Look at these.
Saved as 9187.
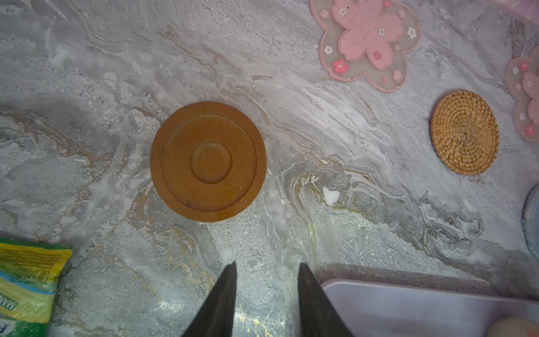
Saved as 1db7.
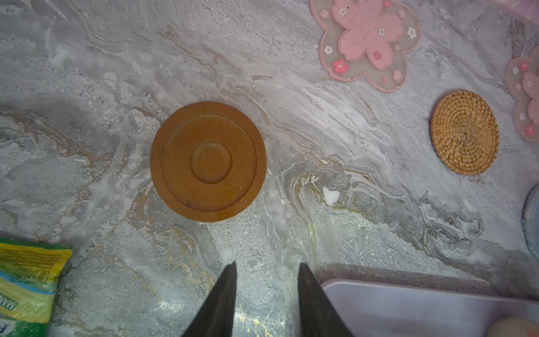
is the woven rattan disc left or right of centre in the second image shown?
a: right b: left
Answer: a
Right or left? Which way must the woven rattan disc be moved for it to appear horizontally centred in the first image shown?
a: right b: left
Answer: b
